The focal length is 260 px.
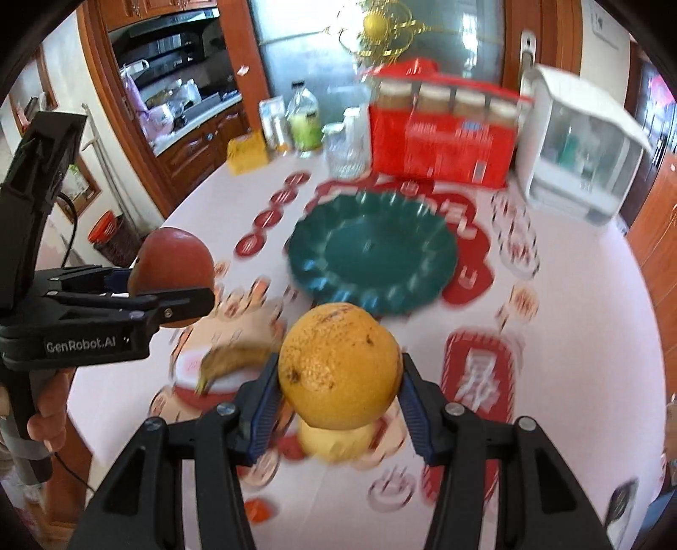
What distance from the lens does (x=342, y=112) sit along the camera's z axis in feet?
1.772

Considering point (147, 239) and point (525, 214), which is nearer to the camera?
point (147, 239)

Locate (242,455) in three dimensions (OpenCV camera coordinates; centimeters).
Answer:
(-3.0, 5.0, 6.3)

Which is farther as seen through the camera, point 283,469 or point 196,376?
point 196,376

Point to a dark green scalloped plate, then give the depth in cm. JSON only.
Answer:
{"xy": [372, 254], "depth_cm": 36.3}

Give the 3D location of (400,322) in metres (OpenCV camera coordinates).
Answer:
(0.075, 0.038, 0.309)

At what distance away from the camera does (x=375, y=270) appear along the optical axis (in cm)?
34.7

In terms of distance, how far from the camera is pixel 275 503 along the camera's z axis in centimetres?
20.0

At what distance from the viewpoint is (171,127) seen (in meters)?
1.001

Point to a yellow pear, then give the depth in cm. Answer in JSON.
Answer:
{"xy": [334, 444], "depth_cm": 18.7}

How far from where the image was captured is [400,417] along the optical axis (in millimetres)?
245

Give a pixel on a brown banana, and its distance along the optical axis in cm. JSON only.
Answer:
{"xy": [233, 360], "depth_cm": 27.0}

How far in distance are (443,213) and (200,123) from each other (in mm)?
1535

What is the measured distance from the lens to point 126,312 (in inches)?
3.45

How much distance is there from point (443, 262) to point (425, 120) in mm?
257

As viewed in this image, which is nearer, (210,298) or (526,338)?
(210,298)

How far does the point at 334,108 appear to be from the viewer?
53.8 cm

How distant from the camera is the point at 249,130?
158.4cm

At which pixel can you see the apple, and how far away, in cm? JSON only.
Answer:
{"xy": [172, 265], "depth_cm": 13.3}

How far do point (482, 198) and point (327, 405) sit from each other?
497mm

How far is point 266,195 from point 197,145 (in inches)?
47.59
